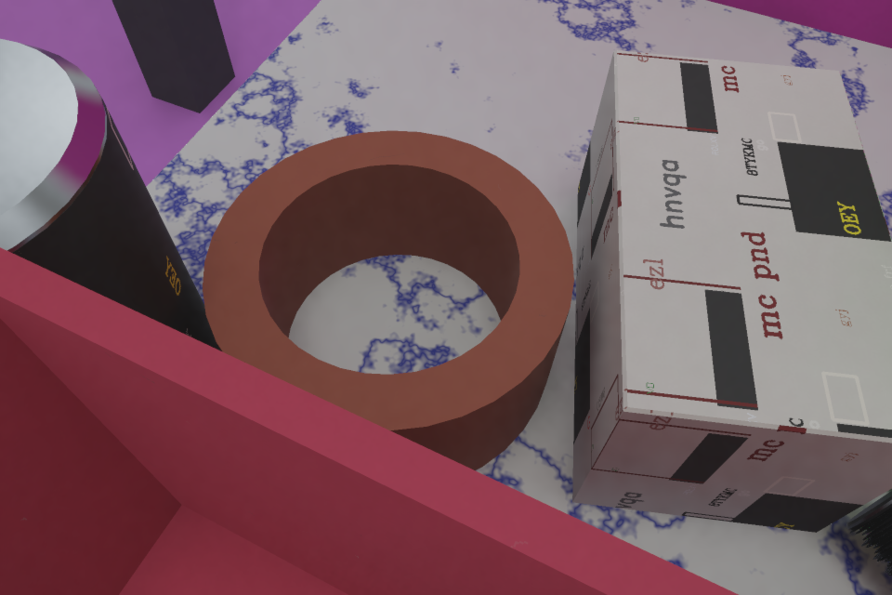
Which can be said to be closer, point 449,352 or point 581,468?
point 581,468

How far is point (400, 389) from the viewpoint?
178 mm

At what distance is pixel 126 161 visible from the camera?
0.16 meters

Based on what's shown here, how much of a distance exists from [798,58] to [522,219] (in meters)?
0.21

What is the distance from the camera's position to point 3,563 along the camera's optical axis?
5.62 inches

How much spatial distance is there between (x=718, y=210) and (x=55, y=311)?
160mm

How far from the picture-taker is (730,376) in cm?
16.0

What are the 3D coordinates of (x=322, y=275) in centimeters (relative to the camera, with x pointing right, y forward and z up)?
(-4.5, 25.3, 0.8)

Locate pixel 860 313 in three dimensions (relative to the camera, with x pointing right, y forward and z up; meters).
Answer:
(0.103, 0.170, -0.004)

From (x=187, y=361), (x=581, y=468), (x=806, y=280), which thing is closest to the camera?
(x=187, y=361)

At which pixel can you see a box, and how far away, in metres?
[730,297], 0.172 metres

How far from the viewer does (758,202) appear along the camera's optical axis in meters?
0.19

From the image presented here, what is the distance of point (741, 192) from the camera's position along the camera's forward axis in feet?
0.63

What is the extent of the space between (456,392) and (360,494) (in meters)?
0.08

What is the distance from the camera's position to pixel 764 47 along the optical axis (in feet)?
1.11

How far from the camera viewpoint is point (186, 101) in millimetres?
1471

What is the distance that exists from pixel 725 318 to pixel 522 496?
100 millimetres

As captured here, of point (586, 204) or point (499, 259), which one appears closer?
point (499, 259)
